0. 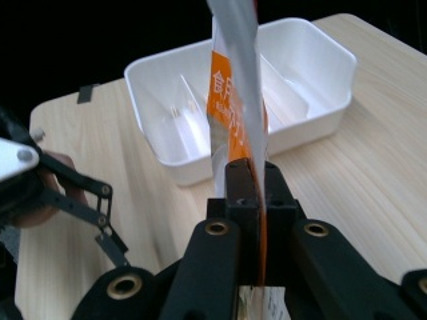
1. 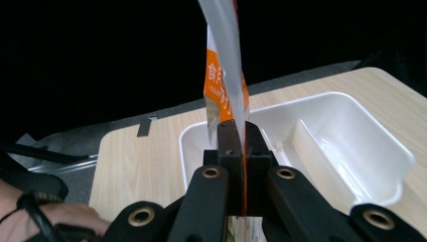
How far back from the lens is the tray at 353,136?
The depth is 298 mm.
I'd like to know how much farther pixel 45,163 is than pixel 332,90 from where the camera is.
by 830 mm
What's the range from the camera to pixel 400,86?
Maybe 416 mm.
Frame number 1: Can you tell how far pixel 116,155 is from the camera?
It's about 394 mm away.
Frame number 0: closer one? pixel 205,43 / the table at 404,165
The table at 404,165, by the look of it.
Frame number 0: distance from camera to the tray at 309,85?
Its depth is about 393 mm.
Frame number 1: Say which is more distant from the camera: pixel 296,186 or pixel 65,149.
pixel 65,149
